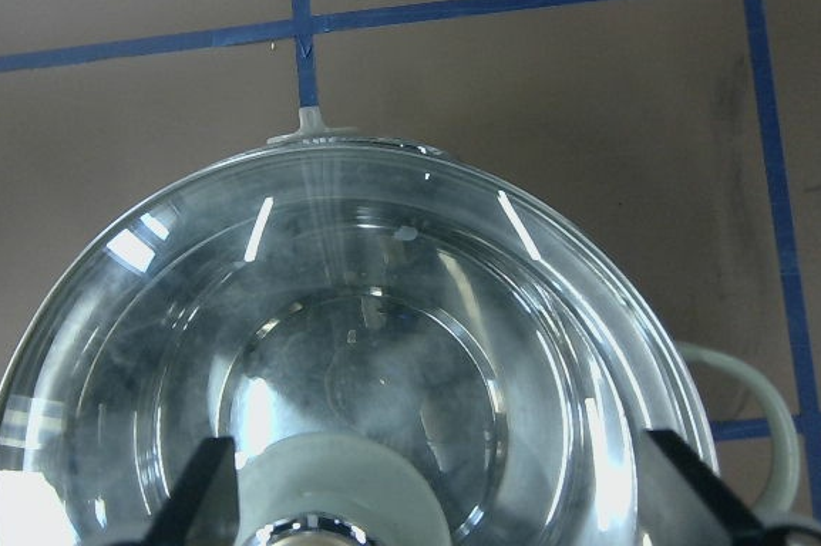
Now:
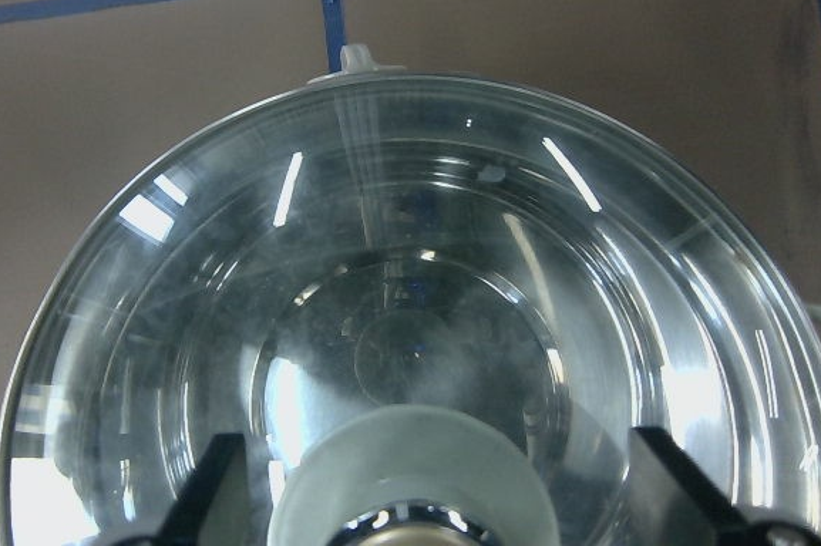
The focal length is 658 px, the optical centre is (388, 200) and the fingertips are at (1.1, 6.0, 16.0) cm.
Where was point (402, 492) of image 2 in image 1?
[315, 505]
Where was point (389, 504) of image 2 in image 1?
[302, 513]
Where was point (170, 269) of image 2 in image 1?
[149, 296]
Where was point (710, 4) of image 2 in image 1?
[652, 64]
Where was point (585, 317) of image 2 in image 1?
[523, 353]
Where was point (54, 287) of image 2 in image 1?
[40, 312]
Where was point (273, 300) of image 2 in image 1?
[242, 327]
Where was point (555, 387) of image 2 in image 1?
[495, 416]
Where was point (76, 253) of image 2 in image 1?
[63, 281]
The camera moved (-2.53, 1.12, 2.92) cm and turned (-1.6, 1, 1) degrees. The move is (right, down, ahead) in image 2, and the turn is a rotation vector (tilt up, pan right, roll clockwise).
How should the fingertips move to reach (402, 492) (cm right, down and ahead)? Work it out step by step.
In image 1: (315, 505)
Lens distortion: small
With the camera's turn undone = (315, 505) rotated by (1.6, -1, -1) degrees = (309, 485)
Parallax in x = 309 − 402 = -93 px
Pixels from centre = 309 − 388 = -79 px
Depth = (focal length × move right − pixels from centre × move ahead) / parallax = (658 × (-2.53) − (-79) × 2.92) / (-93) = (-1664.74 − (-230.68)) / (-93) = -1434.06 / (-93) = 15.4 cm
Right of the camera = (x − centre x) × depth / focal length = (402 − 388) × 15.4 / 658 = 0.3 cm
Down from the camera = (y − centre y) × depth / focal length = (492 − 200) × 15.4 / 658 = 6.8 cm
From the fingertips = (right, down, depth) − fingertips = (0.3, 6.8, 15.4) − (1.1, 6.0, 16.0) = (-0.8, 0.8, -0.6) cm
If I closed now, would that point be between the fingertips? yes
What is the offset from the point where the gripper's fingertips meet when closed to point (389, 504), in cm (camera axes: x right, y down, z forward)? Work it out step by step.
In image 1: (302, 513)
Lens distortion: small
With the camera's turn undone = (302, 513) rotated by (1.6, -1, -1) degrees = (297, 493)
Parallax in x = 297 − 389 = -92 px
Pixels from centre = 297 − 388 = -91 px
Depth = (focal length × move right − pixels from centre × move ahead) / parallax = (658 × (-2.53) − (-91) × 2.92) / (-92) = (-1664.74 − (-265.72)) / (-92) = -1399.02 / (-92) = 15.2 cm
Right of the camera = (x − centre x) × depth / focal length = (389 − 388) × 15.2 / 658 = 0.0 cm
Down from the camera = (y − centre y) × depth / focal length = (504 − 200) × 15.2 / 658 = 7.0 cm
From the fingertips = (right, down, depth) − fingertips = (0.0, 7.0, 15.2) − (1.1, 6.0, 16.0) = (-1.1, 1.0, -0.8) cm
If I closed now, would that point be between the fingertips? yes
